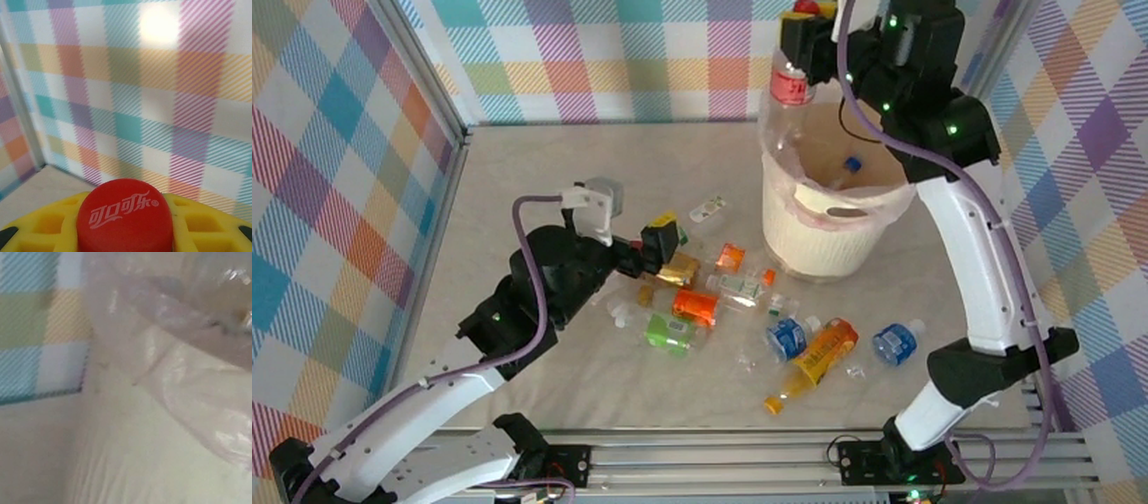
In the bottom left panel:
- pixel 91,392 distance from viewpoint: 38 cm
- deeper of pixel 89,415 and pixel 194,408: Pixel 89,415
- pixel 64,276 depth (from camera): 70 cm
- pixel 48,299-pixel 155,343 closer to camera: Pixel 155,343
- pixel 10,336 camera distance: 69 cm
